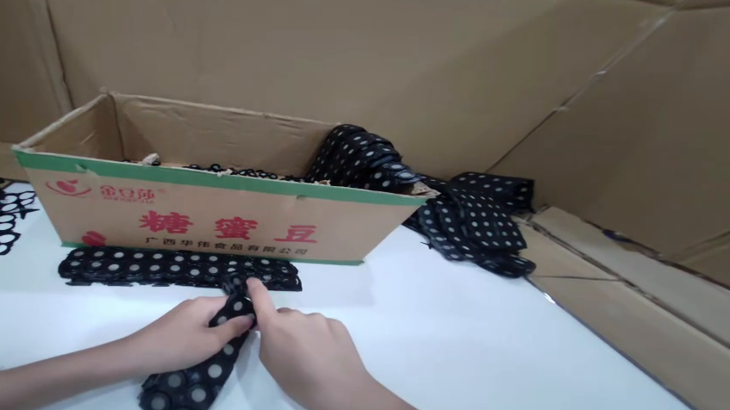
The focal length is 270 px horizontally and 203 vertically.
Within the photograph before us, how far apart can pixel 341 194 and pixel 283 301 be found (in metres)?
0.170

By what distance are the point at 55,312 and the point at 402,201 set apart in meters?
0.378

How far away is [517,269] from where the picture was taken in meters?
0.540

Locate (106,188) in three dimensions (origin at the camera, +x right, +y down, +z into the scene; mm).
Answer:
(-224, -24, 184)

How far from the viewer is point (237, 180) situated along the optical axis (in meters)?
0.230

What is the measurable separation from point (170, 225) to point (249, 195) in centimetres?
10.2

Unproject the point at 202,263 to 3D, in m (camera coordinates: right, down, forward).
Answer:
(-0.175, 0.092, 0.276)

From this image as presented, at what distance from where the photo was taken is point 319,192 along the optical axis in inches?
10.94

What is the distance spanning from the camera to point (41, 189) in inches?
6.20

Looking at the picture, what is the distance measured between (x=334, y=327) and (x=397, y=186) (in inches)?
8.76

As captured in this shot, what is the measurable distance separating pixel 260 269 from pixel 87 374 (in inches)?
8.32

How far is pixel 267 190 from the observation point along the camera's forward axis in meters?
0.252

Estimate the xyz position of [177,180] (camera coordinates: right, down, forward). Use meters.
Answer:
(-0.156, -0.032, 0.207)

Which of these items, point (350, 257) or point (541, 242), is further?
point (541, 242)

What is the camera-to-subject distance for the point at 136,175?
0.615ft

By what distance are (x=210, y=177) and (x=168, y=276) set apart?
6.35 inches

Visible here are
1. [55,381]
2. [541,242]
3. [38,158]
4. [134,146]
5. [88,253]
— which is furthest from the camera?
[541,242]

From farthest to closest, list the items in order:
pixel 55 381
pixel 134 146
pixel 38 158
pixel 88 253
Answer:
pixel 134 146 > pixel 88 253 > pixel 38 158 > pixel 55 381

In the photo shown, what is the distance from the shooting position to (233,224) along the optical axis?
10.71 inches

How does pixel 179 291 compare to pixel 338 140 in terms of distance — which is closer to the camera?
pixel 179 291

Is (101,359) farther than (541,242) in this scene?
No

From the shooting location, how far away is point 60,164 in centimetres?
15.1

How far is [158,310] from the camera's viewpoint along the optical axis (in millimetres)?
214
